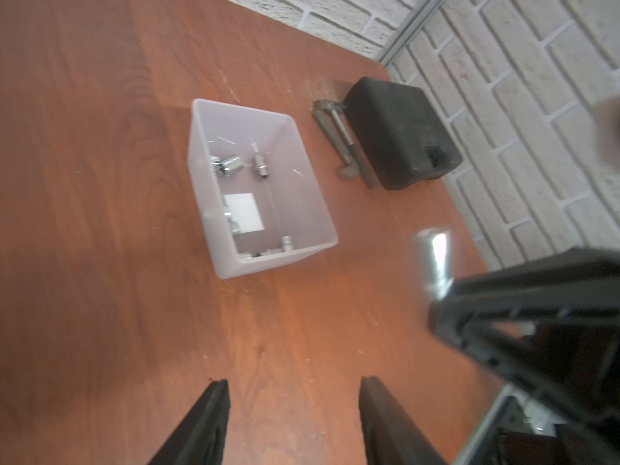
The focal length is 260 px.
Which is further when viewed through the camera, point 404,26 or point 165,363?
point 404,26

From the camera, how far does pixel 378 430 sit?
7.6 centimetres

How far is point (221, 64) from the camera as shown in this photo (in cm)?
37.7

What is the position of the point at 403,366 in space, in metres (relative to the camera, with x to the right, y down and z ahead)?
(0.120, 0.164, 0.343)

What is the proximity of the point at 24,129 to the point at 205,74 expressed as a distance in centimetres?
21.0

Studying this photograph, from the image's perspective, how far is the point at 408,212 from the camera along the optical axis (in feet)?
1.629

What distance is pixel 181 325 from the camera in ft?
0.709

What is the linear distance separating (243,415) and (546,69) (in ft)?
2.505

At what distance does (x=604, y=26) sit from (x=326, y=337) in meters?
0.696

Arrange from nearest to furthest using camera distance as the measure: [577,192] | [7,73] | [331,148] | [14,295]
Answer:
[14,295] < [7,73] < [331,148] < [577,192]

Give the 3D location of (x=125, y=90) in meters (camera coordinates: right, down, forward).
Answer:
(-0.198, -0.143, 0.272)

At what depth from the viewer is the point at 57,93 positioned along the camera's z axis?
23.2 cm

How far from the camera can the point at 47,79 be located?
232mm

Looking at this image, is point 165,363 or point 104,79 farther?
point 104,79

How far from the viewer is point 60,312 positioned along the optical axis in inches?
6.93

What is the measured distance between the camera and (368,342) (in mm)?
326

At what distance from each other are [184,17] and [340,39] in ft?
1.338

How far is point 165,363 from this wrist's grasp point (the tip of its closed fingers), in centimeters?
15.9

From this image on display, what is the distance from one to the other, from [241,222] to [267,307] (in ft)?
0.299

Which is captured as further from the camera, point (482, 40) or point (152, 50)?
point (482, 40)

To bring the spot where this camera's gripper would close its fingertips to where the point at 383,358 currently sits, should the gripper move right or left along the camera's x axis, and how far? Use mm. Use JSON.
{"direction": "right", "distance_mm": 96}

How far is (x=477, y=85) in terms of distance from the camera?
629mm

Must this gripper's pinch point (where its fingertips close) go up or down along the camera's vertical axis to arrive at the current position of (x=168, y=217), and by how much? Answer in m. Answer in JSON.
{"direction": "up", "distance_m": 0.065}

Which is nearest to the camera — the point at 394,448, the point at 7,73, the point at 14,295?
the point at 394,448

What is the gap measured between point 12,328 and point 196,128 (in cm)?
18.4

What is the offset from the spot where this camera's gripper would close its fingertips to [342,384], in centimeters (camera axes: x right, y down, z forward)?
(4.0, 10.3, 18.9)

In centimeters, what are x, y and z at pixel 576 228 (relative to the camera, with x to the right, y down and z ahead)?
(53.5, -0.7, 55.2)
